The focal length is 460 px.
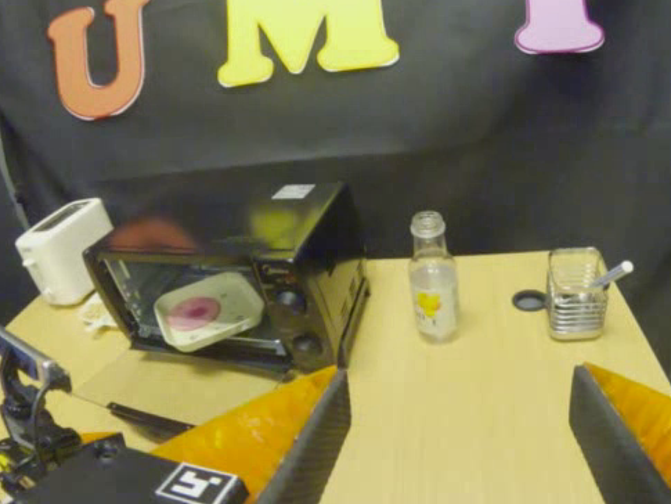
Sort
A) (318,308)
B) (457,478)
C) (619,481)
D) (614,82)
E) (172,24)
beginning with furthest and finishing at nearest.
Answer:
(172,24), (614,82), (318,308), (457,478), (619,481)

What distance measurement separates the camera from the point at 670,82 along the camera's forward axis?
1.867 feet

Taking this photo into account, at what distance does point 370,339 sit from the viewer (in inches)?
23.57

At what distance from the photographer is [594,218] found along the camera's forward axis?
2.444 ft

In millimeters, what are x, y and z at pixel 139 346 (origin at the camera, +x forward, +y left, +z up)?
(611, 305, -165)

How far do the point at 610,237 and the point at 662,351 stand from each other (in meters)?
0.43

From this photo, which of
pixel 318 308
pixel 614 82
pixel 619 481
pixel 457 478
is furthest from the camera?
pixel 614 82

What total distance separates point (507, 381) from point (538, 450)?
0.12 m

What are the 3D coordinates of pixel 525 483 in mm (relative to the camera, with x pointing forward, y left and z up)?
(336, -156, -254)

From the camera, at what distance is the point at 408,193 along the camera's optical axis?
0.82 m

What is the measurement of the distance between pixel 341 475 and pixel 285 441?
13.85 inches

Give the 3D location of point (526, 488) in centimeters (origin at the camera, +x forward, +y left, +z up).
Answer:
(33.1, -15.5, -25.7)

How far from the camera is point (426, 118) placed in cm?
73.9

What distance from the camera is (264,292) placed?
1.642ft

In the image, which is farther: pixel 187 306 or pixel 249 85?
pixel 249 85

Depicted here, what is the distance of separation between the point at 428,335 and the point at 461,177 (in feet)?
1.21

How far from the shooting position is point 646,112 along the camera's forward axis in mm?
611

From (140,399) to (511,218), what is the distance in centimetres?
73.1

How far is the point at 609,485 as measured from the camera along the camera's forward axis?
0.09m

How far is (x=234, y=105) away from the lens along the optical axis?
0.81 metres

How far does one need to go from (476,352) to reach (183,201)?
52.6 cm

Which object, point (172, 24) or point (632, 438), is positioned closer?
point (632, 438)

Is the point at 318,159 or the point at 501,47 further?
the point at 318,159
